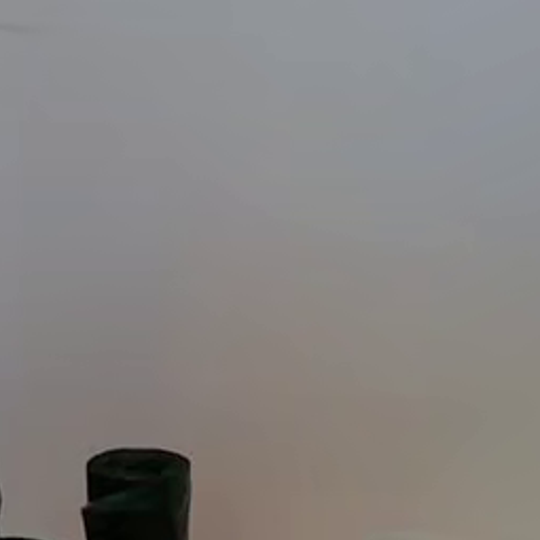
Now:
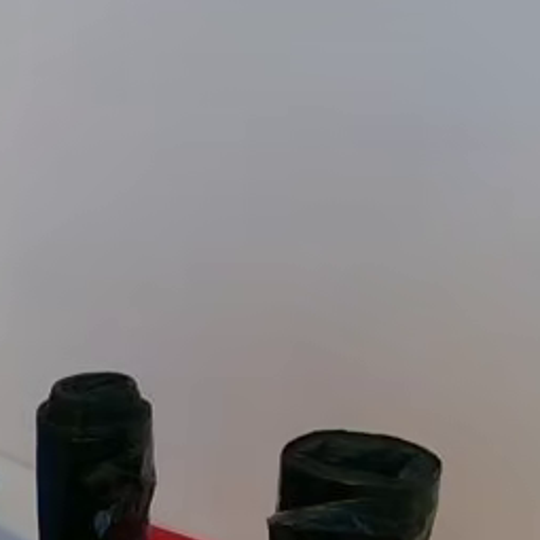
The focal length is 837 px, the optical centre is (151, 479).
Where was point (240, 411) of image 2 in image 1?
[60, 452]
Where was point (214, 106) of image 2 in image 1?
[20, 223]
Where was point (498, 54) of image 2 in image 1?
[212, 190]
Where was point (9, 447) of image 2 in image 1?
out of view
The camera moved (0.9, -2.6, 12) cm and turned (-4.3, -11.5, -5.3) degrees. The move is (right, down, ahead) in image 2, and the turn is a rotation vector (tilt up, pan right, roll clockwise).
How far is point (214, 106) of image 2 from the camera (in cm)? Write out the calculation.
Same point in image 1: (20, 223)
Lens distortion: small
With the camera's turn undone = (20, 223) rotated by (4.3, 11.5, 5.3) degrees = (215, 151)
Disparity in y = 151 − 106 = 45 px
Pixels from centre = 151 − 479 = -328 px
Depth = (focal length × move down − pixels from centre × move ahead) ÷ disparity = (837 × (-2.6) − (-328) × 12) ÷ 45 = (-2176.2 − (-3936)) ÷ 45 = 1759.8 ÷ 45 = 39.1 cm
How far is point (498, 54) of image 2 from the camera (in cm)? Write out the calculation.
Same point in image 1: (212, 190)
Lens distortion: too large to triangulate
Depth by eye ≈ 31.3 cm
